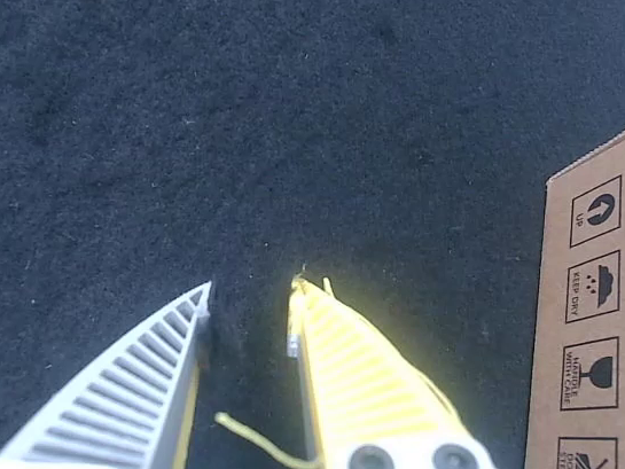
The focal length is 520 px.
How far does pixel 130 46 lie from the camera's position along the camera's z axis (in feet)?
0.68

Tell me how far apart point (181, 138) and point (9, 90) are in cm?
6.3

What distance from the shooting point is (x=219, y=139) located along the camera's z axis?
20.5cm

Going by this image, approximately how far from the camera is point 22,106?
183 millimetres

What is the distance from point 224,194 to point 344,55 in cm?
9.7

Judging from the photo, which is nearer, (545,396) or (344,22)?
(545,396)

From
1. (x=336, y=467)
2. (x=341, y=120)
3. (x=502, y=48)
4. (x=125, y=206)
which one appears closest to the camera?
(x=336, y=467)

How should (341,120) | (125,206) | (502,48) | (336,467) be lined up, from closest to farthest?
(336,467) < (125,206) < (341,120) < (502,48)

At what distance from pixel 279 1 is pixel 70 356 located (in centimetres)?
18.1

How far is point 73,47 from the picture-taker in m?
0.20

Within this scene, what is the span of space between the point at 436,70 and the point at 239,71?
10.1 centimetres

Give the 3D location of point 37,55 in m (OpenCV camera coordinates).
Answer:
(-0.105, -0.068, 0.193)

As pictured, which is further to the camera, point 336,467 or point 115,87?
point 115,87

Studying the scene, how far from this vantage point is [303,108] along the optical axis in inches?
8.84

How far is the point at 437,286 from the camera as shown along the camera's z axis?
0.698 ft

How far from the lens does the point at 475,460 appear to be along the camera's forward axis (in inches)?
3.23

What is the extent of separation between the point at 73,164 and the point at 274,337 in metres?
0.09

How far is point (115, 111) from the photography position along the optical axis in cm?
19.5

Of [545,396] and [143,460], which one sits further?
[545,396]

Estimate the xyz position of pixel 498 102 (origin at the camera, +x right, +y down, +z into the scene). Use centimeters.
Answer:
(9.2, -6.5, 26.5)

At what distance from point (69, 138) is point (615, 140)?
8.46 inches

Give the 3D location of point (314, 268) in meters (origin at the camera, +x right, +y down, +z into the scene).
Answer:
(0.001, 0.013, 0.197)

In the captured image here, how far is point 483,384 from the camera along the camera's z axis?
0.20 meters
